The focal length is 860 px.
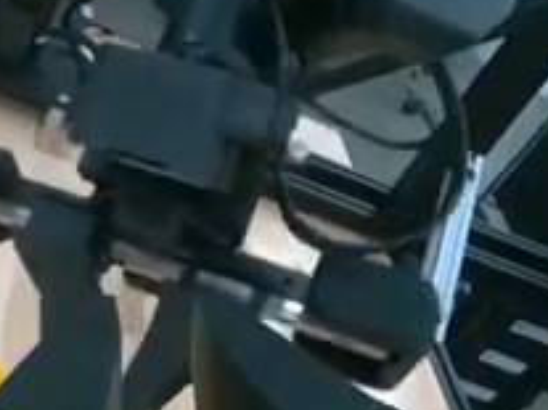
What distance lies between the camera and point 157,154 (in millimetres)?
255

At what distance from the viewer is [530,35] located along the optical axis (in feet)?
2.23

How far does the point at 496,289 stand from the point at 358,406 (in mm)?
759

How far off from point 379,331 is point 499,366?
2.035 feet

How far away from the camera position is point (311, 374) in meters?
0.09

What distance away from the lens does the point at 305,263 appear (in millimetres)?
689

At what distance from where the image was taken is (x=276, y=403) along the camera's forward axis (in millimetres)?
78

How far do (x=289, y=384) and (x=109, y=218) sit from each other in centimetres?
20.6

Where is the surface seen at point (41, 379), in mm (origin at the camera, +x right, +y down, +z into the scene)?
(-22, 16, 77)

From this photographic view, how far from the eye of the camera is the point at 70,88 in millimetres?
644

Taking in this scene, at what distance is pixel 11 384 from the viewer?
0.249ft

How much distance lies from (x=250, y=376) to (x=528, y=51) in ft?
2.11

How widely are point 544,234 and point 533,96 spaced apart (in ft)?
8.40

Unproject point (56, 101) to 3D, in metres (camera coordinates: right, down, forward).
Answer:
(-0.163, -0.078, 0.631)

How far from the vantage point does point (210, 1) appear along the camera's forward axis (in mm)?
286

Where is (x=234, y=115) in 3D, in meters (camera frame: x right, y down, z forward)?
(-0.013, -0.027, 0.262)

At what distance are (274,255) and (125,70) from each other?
433 mm

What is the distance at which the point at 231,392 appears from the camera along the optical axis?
8.8 cm
